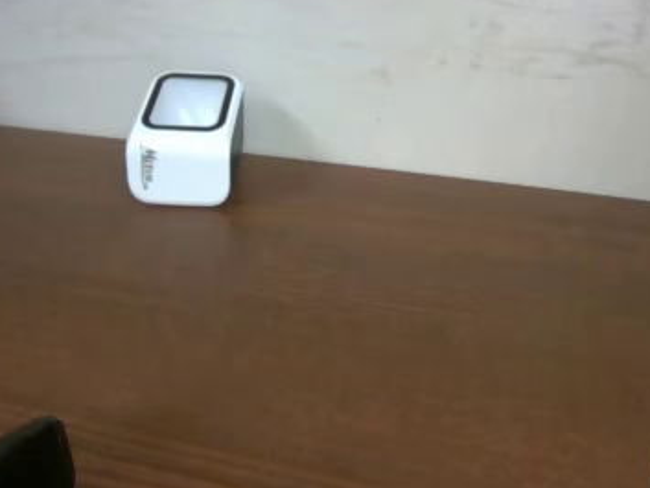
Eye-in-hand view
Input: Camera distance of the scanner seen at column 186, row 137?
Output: The distance between the lens and the scanner seen at column 186, row 137 is 20.9 in.
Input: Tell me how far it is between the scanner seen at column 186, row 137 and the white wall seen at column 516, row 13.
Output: The distance separating the scanner seen at column 186, row 137 and the white wall seen at column 516, row 13 is roughly 12.7 in.
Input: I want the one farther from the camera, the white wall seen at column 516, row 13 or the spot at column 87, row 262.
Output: Checking the white wall seen at column 516, row 13 against the spot at column 87, row 262, the farther from the camera turns out to be the white wall seen at column 516, row 13.
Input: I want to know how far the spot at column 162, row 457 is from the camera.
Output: The range from the camera to the spot at column 162, row 457 is 12.2 in.
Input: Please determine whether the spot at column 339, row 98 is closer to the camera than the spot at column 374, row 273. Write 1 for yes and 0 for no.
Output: 0
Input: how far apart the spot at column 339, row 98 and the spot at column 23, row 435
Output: As the crow flies, the spot at column 339, row 98 to the spot at column 23, row 435 is 22.2 in.
